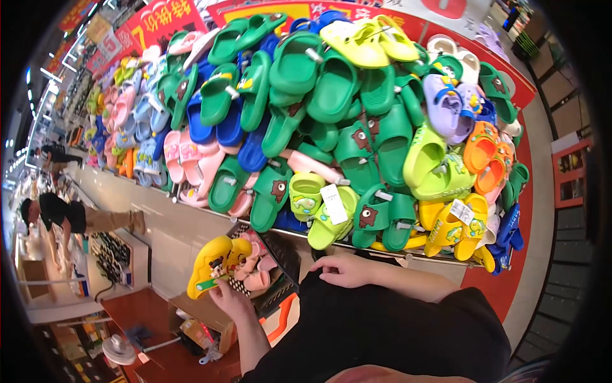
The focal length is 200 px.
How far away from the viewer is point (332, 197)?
0.481 meters

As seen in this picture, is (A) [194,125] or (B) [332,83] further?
(A) [194,125]

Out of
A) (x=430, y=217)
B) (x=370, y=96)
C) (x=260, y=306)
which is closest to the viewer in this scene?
(x=370, y=96)

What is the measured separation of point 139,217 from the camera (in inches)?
72.75

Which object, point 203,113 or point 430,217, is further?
point 430,217

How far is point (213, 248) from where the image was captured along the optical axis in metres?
0.399

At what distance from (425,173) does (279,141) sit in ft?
1.173

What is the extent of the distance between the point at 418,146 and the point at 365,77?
19.9 centimetres

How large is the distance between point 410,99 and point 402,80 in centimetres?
5.8

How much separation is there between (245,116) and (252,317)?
0.488 meters

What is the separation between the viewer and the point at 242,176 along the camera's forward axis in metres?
0.545

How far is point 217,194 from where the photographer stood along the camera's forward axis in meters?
0.547

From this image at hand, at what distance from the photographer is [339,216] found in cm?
47.0

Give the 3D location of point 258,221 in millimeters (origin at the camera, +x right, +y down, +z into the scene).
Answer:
(-133, 79, 568)

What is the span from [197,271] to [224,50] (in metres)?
0.609

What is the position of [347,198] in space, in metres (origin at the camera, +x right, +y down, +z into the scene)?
(0.113, 0.007, 0.500)

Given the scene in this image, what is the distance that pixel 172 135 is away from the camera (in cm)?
55.6

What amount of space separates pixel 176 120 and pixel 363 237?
636mm

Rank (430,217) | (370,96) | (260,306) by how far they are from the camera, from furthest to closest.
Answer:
(260,306) > (430,217) > (370,96)

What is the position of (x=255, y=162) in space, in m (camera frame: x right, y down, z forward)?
(-0.130, -0.088, 0.510)

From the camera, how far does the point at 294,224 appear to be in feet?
2.107

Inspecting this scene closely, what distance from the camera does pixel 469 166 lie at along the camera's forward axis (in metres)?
0.352

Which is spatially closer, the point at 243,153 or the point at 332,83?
the point at 332,83
